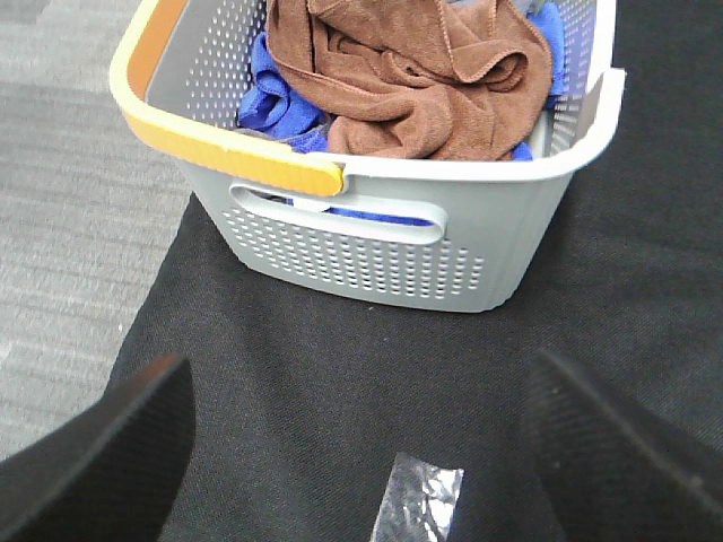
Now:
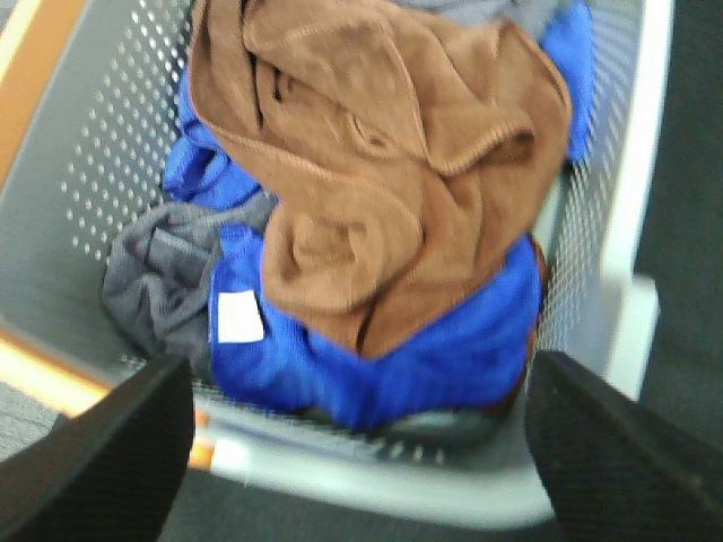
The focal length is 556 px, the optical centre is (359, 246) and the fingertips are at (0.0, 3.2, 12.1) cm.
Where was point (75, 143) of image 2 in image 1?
[190, 67]
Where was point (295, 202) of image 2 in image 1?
[350, 114]
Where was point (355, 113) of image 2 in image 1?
[395, 49]
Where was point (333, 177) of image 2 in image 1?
[379, 95]
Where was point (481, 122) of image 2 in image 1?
[490, 50]
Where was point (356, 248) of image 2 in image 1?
[401, 135]
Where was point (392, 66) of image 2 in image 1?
[426, 6]
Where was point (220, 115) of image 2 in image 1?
[286, 64]
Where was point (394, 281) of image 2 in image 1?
[433, 154]
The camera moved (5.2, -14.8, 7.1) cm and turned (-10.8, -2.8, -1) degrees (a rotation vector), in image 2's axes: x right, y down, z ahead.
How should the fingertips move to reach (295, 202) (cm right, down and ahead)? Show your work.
Match in image 1: (350, 114)
Lens distortion: small
Without the rotation = (350, 114) rotated by (10.8, 2.8, 1) degrees = (381, -3)
Shift in y = -3 - 202 = -205 px
Pixels from centre = -3 - 246 = -249 px
Depth = (focal length * move down - pixels from centre * move ahead) / shift = (556 * (-14.8) - (-249) * 7.1) / (-205) = (-8228.8 - (-1767.9)) / (-205) = -6460.9 / (-205) = 31.5 cm
Right of the camera = (x - centre x) * depth / focal length = (295 - 359) * 31.5 / 556 = -3.6 cm
Down from the camera = (y - centre y) * depth / focal length = (202 - 246) * 31.5 / 556 = -2.5 cm
From the fingertips = (right, down, depth) - fingertips = (-3.6, -2.5, 31.5) - (0.0, 3.2, 12.1) = (-3.6, -5.7, 19.4) cm
Between the fingers? no
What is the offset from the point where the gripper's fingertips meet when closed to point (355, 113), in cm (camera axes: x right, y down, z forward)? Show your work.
Match in image 1: (395, 49)
Lens distortion: small
Without the rotation = (395, 49) rotated by (10.8, 2.8, 1) degrees = (432, -79)
Shift in y = -79 - 113 = -192 px
Pixels from centre = -79 - 246 = -325 px
Depth = (focal length * move down - pixels from centre * move ahead) / shift = (556 * (-14.8) - (-325) * 7.1) / (-192) = (-8228.8 - (-2307.5)) / (-192) = -5921.3 / (-192) = 30.8 cm
Right of the camera = (x - centre x) * depth / focal length = (355 - 359) * 30.8 / 556 = -0.2 cm
Down from the camera = (y - centre y) * depth / focal length = (113 - 246) * 30.8 / 556 = -7.4 cm
From the fingertips = (right, down, depth) - fingertips = (-0.2, -7.4, 30.8) - (0.0, 3.2, 12.1) = (-0.2, -10.6, 18.7) cm
Between the fingers? no
